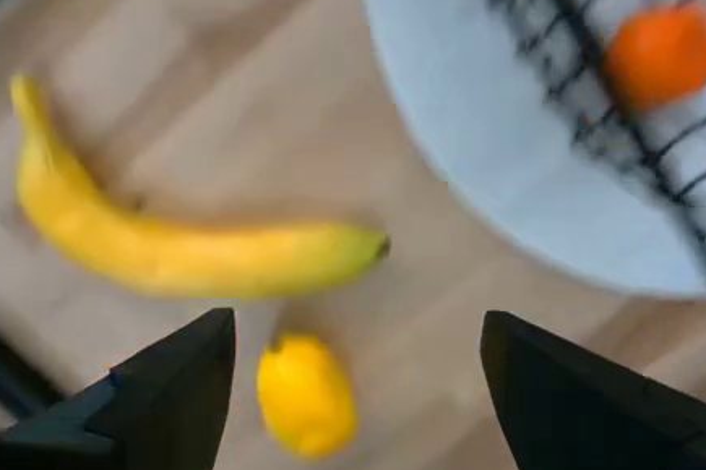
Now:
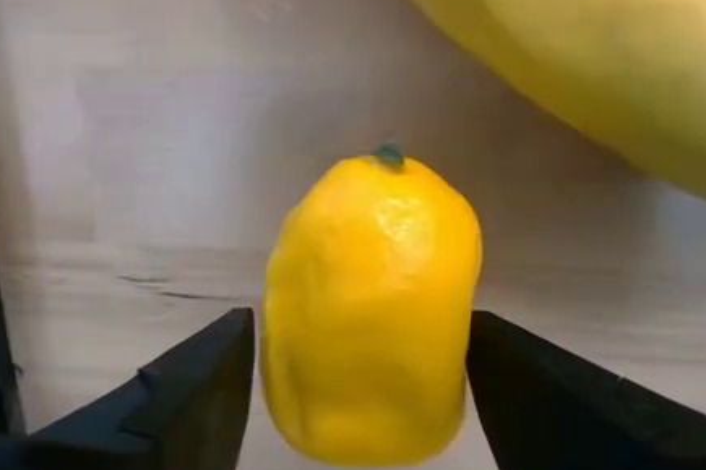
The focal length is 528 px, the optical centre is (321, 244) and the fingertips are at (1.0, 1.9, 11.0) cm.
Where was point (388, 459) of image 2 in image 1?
[329, 449]
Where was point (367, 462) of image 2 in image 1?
[324, 453]
